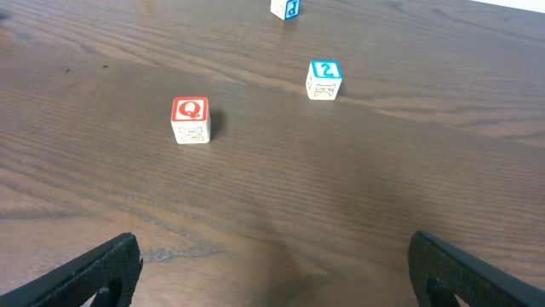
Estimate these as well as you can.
The span of the cube seen at [190, 120] from edge to edge is 3.2 centimetres.
The z-distance from the camera to the cube seen at [190, 120] is 23.3 centimetres.
